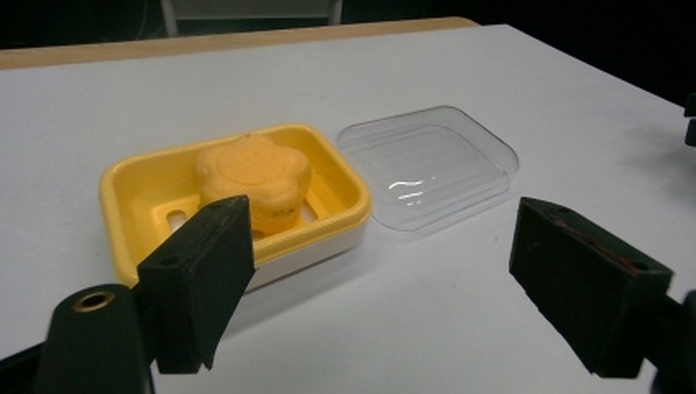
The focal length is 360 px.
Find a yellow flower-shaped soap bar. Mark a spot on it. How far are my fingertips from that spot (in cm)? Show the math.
Where the fingertips would meet: at (378, 220), depth: about 11.4 cm
Yellow flower-shaped soap bar: at (251, 168), depth: about 18.7 cm
Forward = object depth - fingertip depth = 18.7 - 11.4 = 7.3 cm
Right of the fingertips: about -6.0 cm
Down from the fingertips: about -2.3 cm
Total distance = sqrt(forward^2 + right^2 + down^2) = sqrt(7.3^2 + (-6.0)^2 + (-2.3)^2) = 9.7 cm
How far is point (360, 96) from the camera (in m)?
0.353
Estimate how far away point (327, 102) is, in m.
0.334
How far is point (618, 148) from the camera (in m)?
0.350
